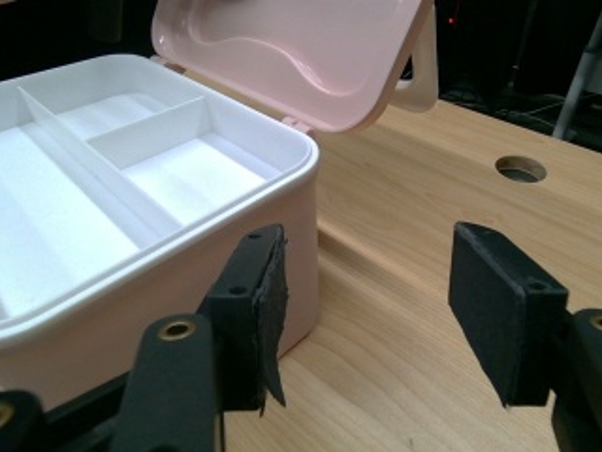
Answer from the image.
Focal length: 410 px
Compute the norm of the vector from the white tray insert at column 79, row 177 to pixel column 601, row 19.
~165.6 centimetres
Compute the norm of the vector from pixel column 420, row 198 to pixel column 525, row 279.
~31.1 centimetres
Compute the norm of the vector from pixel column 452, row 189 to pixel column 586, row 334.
~33.9 centimetres
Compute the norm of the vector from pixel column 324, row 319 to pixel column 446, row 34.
~200.5 centimetres
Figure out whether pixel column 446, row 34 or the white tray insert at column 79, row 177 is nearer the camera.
the white tray insert at column 79, row 177
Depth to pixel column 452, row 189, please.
~37.9 centimetres
